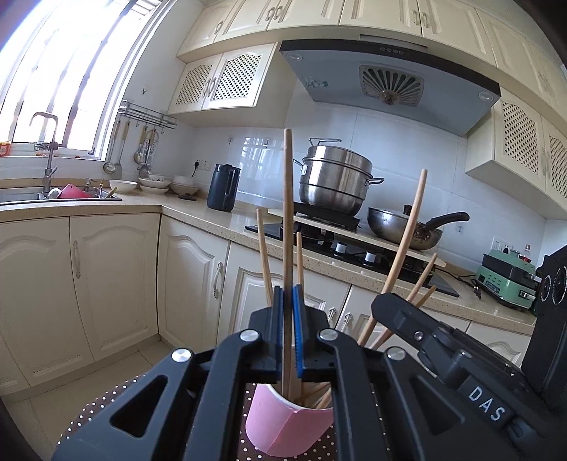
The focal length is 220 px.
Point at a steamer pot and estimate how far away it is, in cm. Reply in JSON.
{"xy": [335, 184], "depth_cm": 74.7}
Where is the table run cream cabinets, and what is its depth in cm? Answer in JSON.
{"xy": [113, 283], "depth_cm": 67.7}
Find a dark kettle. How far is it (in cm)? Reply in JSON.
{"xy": [223, 187], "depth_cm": 100.1}
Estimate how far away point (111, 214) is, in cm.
61.7
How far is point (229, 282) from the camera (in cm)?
72.9
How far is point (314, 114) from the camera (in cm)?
111.2
